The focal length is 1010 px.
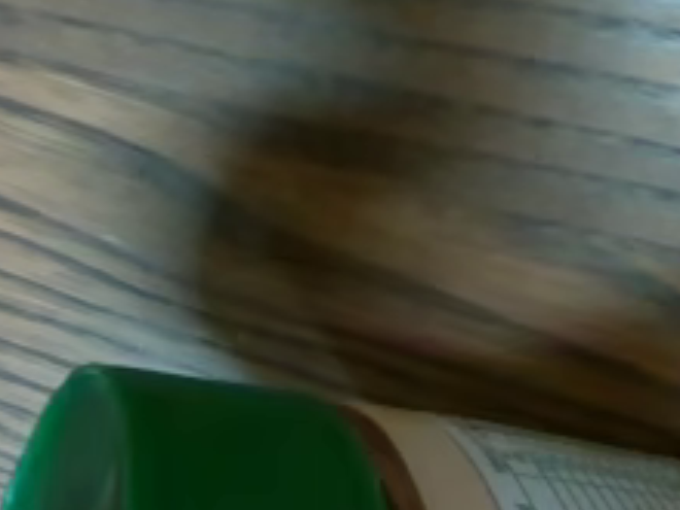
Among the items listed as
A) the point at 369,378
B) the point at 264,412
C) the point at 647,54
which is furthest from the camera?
the point at 369,378

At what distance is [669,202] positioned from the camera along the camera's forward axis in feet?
0.435

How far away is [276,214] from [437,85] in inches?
1.15

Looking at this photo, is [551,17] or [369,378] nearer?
[551,17]

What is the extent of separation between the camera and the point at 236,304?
0.148m

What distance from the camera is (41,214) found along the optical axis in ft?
0.485

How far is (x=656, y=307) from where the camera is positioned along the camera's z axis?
13.7 cm

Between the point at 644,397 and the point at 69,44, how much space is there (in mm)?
94

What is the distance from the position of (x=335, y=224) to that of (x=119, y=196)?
3.1 centimetres

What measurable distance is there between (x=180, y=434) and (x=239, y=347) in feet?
0.200

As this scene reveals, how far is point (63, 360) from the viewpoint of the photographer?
0.155m

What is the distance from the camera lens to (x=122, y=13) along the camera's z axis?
137mm

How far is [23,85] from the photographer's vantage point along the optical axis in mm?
142

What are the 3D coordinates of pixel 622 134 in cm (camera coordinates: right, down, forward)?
(3.8, -1.6, 13.1)

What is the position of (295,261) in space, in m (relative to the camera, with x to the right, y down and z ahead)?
(-0.006, 0.001, 0.144)

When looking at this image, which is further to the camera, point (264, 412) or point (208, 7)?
point (208, 7)

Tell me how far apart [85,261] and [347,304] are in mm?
39

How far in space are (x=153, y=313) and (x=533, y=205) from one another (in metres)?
0.058

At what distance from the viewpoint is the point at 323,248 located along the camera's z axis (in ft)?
0.468

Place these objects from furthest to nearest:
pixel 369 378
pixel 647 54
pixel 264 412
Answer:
pixel 369 378
pixel 647 54
pixel 264 412

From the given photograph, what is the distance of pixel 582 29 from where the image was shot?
0.127 metres

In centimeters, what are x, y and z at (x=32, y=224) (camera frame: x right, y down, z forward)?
(-4.4, -0.5, 14.9)
